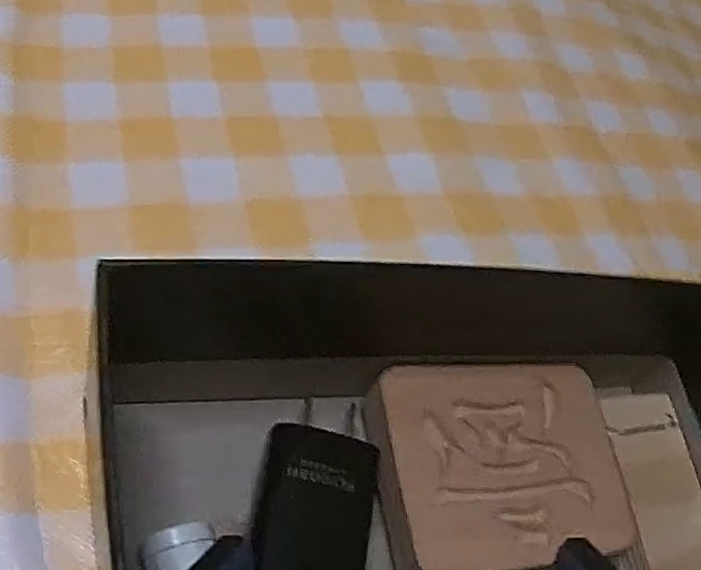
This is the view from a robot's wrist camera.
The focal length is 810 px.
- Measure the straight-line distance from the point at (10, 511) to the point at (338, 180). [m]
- Just about 0.163 metres.
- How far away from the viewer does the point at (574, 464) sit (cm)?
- 23.3 centimetres from the camera.
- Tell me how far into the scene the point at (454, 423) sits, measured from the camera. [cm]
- Approximately 22.6 centimetres.
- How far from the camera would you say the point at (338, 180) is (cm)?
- 29.3 centimetres from the camera.
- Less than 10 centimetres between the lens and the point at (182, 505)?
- No.
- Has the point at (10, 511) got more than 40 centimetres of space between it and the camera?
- No.
